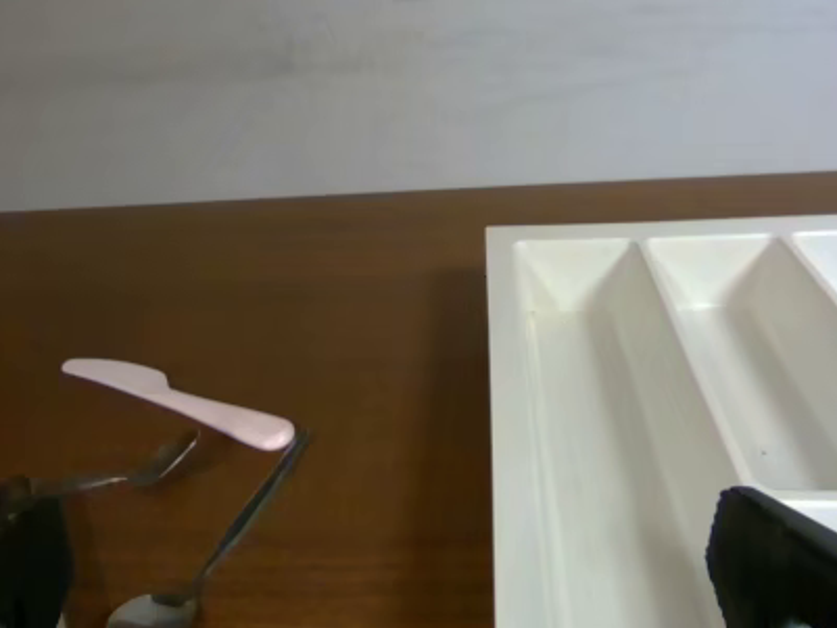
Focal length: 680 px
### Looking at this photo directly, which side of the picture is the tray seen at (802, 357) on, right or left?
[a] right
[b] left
a

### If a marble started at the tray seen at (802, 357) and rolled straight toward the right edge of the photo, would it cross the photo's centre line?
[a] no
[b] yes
a

